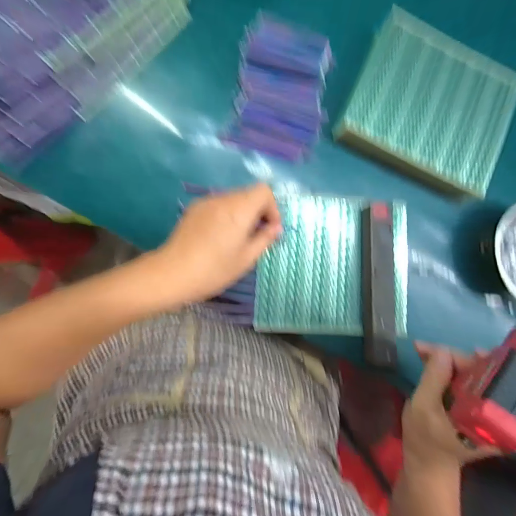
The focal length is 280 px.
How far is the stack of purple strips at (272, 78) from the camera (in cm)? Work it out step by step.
Endpoints: (293, 24), (269, 155)
Real span ≈ 16.6 cm
Span in the image = sqrt((293 - 269)^2 + (155 - 24)^2) = 133 px
Distance from the camera = focal length * real span / span in the image = 280 * 16.6 / 133 = 34.9 cm
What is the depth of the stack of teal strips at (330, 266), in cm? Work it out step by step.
Endpoints: (255, 268), (407, 267)
Real span ≈ 19.0 cm
Span in the image = sqrt((407 - 255)^2 + (268 - 267)^2) = 152 px
Distance from the camera = focal length * real span / span in the image = 280 * 19.0 / 152 = 35.0 cm
